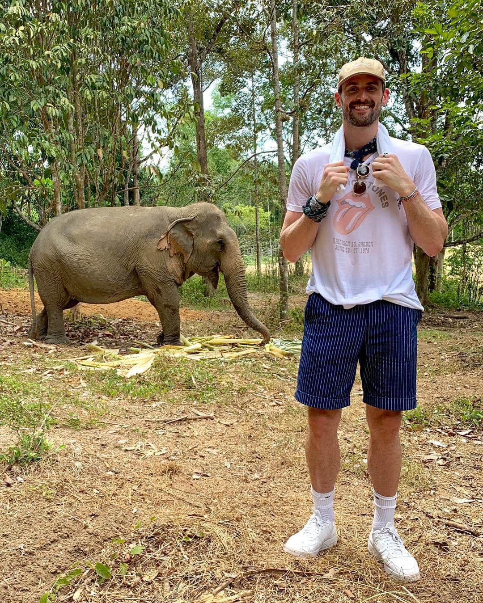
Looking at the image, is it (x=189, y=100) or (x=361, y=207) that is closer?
(x=361, y=207)

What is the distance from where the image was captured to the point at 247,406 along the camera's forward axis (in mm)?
5074

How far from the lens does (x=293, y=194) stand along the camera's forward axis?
247cm

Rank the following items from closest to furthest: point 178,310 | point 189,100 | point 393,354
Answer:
point 393,354
point 178,310
point 189,100

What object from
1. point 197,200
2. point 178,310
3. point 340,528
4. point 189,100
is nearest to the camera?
point 340,528

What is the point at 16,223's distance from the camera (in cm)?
1930

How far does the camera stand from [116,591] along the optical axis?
7.61ft

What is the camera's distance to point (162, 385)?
5.45 m

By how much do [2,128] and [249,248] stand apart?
16.5 metres

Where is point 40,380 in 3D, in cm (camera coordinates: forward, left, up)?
(546, 197, -77)

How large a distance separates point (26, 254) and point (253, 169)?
8.62m

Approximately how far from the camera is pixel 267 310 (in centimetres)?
959

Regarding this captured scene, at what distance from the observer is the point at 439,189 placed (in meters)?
9.67

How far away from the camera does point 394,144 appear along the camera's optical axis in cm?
236

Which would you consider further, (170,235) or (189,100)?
(189,100)

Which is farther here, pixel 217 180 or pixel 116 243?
pixel 217 180

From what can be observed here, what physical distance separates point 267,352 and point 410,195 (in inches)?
194

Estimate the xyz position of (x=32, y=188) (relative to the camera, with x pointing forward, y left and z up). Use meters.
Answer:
(9.17, 3.44, 1.85)

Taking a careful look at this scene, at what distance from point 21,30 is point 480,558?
296 inches

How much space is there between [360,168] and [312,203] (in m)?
0.24

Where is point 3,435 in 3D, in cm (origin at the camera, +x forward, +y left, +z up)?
(386, 164, -93)

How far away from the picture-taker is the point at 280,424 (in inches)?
180

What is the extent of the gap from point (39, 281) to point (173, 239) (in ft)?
6.60
